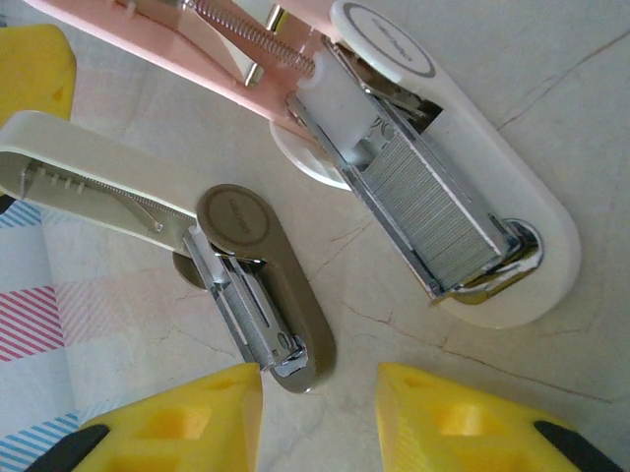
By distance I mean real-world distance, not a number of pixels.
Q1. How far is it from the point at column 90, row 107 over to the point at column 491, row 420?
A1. I'd say 30.6 centimetres.

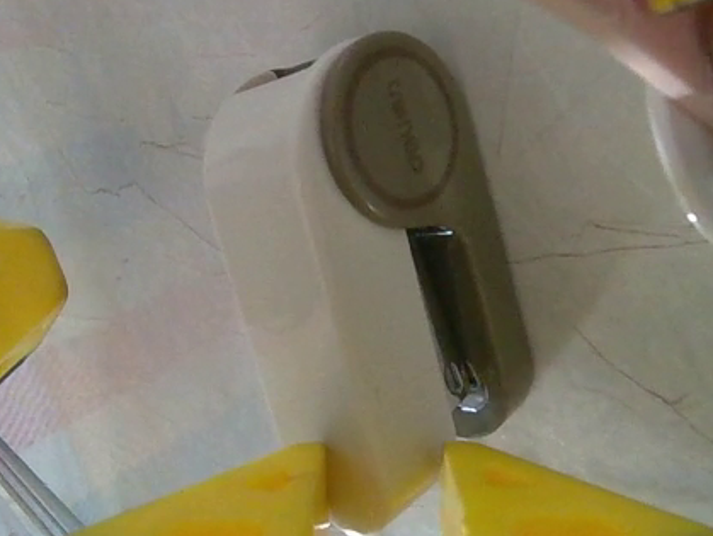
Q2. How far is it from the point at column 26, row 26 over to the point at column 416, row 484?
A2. I'd say 17.3 centimetres.

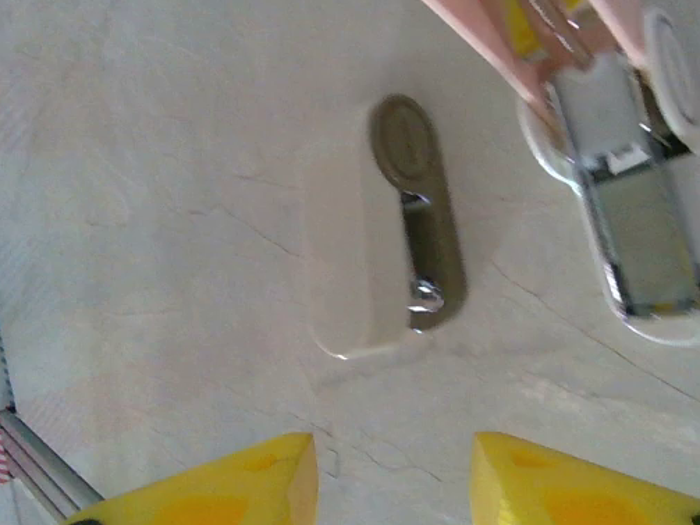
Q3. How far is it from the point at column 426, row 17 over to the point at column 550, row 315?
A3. I'd say 8.6 centimetres.

